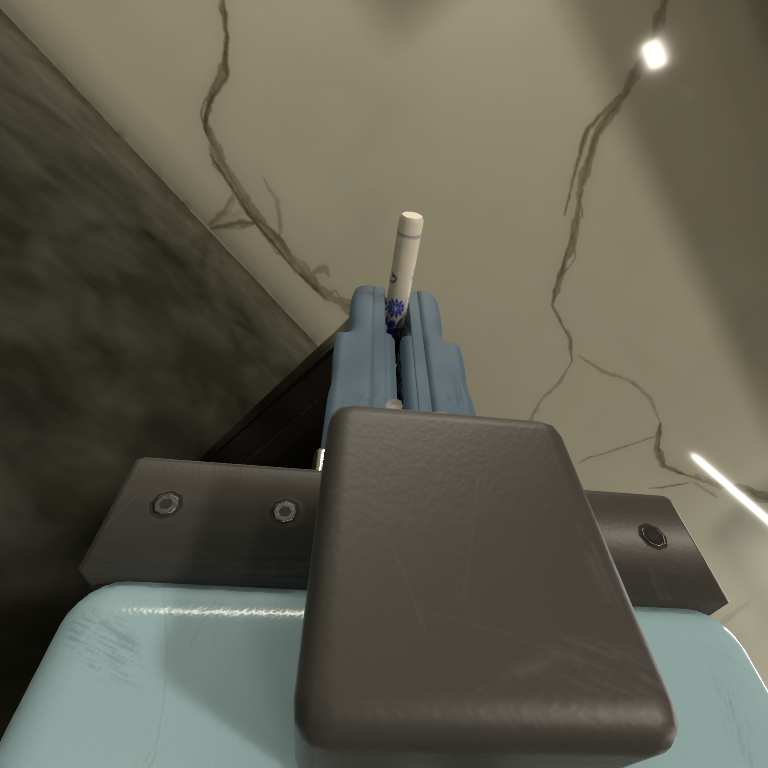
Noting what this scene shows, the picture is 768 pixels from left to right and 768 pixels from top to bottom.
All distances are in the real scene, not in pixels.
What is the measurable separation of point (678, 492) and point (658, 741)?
0.839 metres

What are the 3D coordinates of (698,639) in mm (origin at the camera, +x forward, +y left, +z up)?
(61, -44, -35)

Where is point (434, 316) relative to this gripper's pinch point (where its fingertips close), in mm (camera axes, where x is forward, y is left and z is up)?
(-20, -14, -1)

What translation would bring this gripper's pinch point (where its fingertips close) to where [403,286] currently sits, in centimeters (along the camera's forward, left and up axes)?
(-2.5, -0.4, 0.7)

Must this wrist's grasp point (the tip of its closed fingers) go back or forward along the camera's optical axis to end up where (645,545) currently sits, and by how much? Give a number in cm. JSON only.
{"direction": "back", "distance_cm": 8.5}

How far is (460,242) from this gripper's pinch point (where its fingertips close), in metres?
0.414

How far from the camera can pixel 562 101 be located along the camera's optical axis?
18.55 inches

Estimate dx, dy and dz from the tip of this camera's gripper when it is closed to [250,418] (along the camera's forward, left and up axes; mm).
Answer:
(95, 79, -42)

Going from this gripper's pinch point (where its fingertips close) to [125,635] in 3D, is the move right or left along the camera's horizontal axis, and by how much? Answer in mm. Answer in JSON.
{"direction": "left", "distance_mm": 33}

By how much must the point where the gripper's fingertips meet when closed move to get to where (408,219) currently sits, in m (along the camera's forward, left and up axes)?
(-0.037, -0.004, 0.023)

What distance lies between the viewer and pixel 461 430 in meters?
0.056

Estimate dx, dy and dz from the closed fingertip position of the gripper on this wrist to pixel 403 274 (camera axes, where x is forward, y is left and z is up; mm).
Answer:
(-28, -4, 10)

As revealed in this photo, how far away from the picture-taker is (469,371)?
23.93 inches

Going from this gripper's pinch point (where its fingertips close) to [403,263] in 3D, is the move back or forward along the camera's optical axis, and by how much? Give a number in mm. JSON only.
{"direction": "back", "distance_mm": 30}

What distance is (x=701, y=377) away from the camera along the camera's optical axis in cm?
62.5

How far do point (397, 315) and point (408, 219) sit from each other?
30 mm

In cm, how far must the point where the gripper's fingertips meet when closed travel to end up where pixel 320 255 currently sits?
40.7

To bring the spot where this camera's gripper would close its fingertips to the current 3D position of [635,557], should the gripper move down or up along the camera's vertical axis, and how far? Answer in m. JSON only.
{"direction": "down", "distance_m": 0.050}

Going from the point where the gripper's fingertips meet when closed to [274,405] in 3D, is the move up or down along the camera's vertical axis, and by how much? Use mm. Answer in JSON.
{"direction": "down", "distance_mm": 34}
